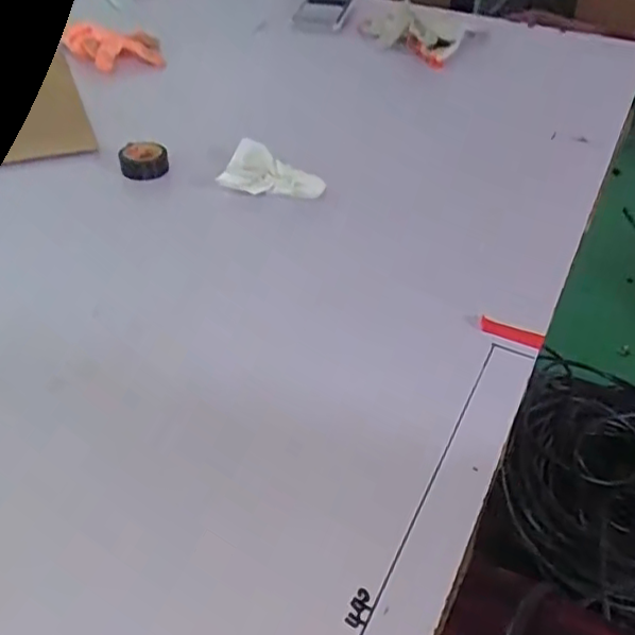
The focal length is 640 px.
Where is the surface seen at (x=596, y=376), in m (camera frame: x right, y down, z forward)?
(0.564, 0.119, 1.291)

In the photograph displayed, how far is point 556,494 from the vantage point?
1.04 metres

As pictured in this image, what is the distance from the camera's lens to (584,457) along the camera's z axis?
1108mm

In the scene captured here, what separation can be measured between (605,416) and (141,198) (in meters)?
0.96

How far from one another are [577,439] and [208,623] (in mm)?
807

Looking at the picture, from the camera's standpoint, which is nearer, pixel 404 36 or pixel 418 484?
pixel 418 484

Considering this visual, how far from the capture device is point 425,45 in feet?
2.98

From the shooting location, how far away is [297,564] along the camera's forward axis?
1.878ft

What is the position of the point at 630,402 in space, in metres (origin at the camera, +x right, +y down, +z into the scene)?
(0.599, 0.164, 1.222)

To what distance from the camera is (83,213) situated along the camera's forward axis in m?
0.58

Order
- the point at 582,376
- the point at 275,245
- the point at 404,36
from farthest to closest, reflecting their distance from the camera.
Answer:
the point at 582,376
the point at 404,36
the point at 275,245

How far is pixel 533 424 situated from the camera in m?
1.14

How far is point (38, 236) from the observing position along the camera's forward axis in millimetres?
567

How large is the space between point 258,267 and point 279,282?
26 millimetres

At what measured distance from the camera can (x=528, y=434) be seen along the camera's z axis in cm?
111.5

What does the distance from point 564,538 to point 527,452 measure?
155 millimetres

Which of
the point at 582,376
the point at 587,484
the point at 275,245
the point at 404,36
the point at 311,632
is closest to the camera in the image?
the point at 311,632

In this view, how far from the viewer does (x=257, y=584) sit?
56.6 cm

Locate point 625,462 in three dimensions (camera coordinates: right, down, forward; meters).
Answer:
(0.537, 0.252, 1.110)

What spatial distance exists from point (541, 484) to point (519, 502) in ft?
0.20

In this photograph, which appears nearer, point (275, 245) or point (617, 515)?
point (275, 245)

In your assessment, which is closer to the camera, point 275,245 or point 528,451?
point 275,245

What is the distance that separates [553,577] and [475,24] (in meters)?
0.85
